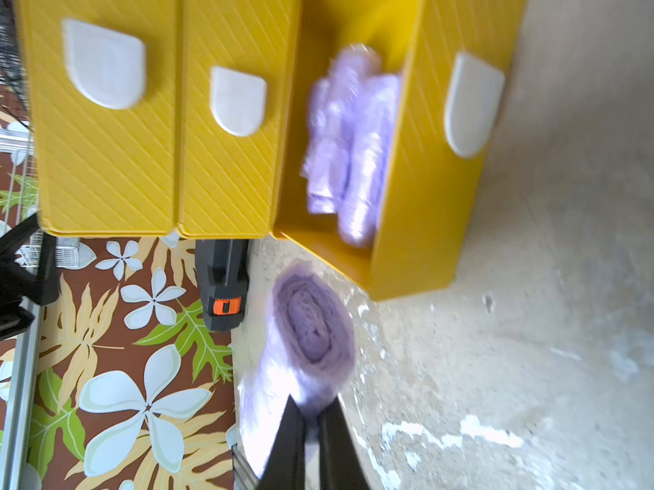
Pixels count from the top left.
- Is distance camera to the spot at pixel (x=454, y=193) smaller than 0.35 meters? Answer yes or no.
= Yes.
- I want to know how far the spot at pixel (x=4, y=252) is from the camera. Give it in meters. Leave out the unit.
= 0.220
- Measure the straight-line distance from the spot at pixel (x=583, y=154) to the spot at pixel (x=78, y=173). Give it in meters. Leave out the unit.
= 0.266
